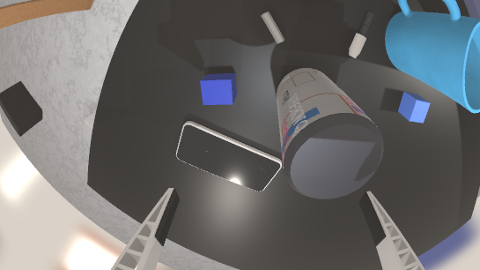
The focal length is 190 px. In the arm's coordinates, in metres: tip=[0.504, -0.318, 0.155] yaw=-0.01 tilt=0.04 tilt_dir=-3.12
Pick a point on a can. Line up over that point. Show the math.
Can: at (324, 137)
Spot straight below the gripper: (271, 101)
Offset right in the image: about 0.025 m
Offset up in the image: about 0.030 m (measured in the arm's xy plane; from this camera angle, the point appears below the landing spot)
Image right, in the arm's axes = (cos(yaw), sin(yaw)) = (cos(-0.01), sin(-0.01)) = (1.000, -0.010)
Image up, in the arm's axes = (-sin(yaw), cos(yaw)) = (0.010, 1.000)
Move = offset right * image right + offset up * image up = 0.025 * (1.000, -0.010) + 0.030 * (0.010, 1.000) = (0.025, 0.030) m
Goal = tip + move = (0.504, -0.318) + (0.025, 0.030) = (0.529, -0.288) m
Distance to move = sqrt(0.025^2 + 0.030^2) = 0.039 m
Lined up already (within 0.02 m)? 0.039 >= 0.02, so no
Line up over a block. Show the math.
Block: at (218, 89)
Spot straight below the gripper: (271, 101)
Offset right in the image: about -0.053 m
Offset up in the image: about 0.021 m
Image right, in the arm's axes = (cos(yaw), sin(yaw)) = (cos(-0.01), sin(-0.01)) = (1.000, -0.010)
Image up, in the arm's axes = (-sin(yaw), cos(yaw)) = (0.010, 1.000)
Move = offset right * image right + offset up * image up = -0.053 * (1.000, -0.010) + 0.021 * (0.010, 1.000) = (-0.053, 0.022) m
Goal = tip + move = (0.504, -0.318) + (-0.053, 0.022) = (0.451, -0.296) m
Distance to move = sqrt((-0.053)^2 + 0.022^2) = 0.057 m
Lined up already (within 0.02 m)? 0.057 >= 0.02, so no
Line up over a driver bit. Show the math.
Driver bit: at (272, 27)
Spot straight below the gripper: (271, 101)
Offset right in the image: about -0.003 m
Offset up in the image: about 0.082 m
Image right, in the arm's axes = (cos(yaw), sin(yaw)) = (cos(-0.01), sin(-0.01)) = (1.000, -0.010)
Image up, in the arm's axes = (-sin(yaw), cos(yaw)) = (0.010, 1.000)
Move = offset right * image right + offset up * image up = -0.003 * (1.000, -0.010) + 0.082 * (0.010, 1.000) = (-0.002, 0.082) m
Goal = tip + move = (0.504, -0.318) + (-0.002, 0.082) = (0.502, -0.236) m
Distance to move = sqrt((-0.002)^2 + 0.082^2) = 0.082 m
Lined up already (within 0.02 m)? 0.082 >= 0.02, so no
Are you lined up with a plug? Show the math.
Plug: at (360, 38)
Spot straight below the gripper: (271, 101)
Offset right in the image: about 0.088 m
Offset up in the image: about 0.084 m
Image right, in the arm's axes = (cos(yaw), sin(yaw)) = (cos(-0.01), sin(-0.01)) = (1.000, -0.010)
Image up, in the arm's axes = (-sin(yaw), cos(yaw)) = (0.010, 1.000)
Move = offset right * image right + offset up * image up = 0.088 * (1.000, -0.010) + 0.084 * (0.010, 1.000) = (0.089, 0.083) m
Goal = tip + move = (0.504, -0.318) + (0.089, 0.083) = (0.593, -0.235) m
Distance to move = sqrt(0.089^2 + 0.083^2) = 0.122 m
Lined up (within 0.02 m)? 0.122 >= 0.02, so no
